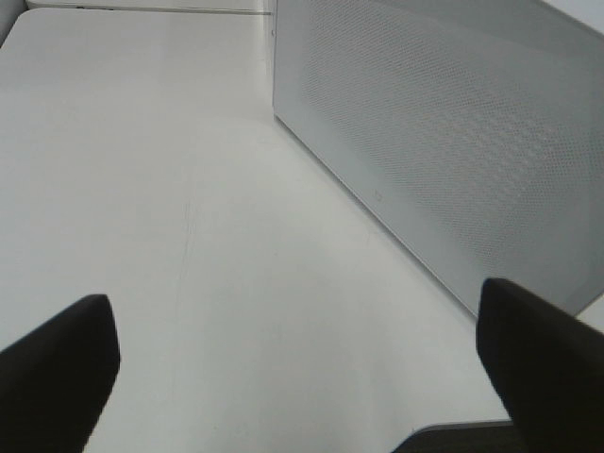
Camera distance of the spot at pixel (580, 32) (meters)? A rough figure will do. I'd say 0.23 m.
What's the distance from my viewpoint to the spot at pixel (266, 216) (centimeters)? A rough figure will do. Close to 46 cm.
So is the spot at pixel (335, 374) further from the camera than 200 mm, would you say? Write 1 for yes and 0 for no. 1
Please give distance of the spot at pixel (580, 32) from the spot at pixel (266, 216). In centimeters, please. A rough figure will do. I get 30 cm.
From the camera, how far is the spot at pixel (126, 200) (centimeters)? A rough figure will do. I'd estimate 46 cm.
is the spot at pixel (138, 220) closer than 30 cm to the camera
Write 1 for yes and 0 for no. 0
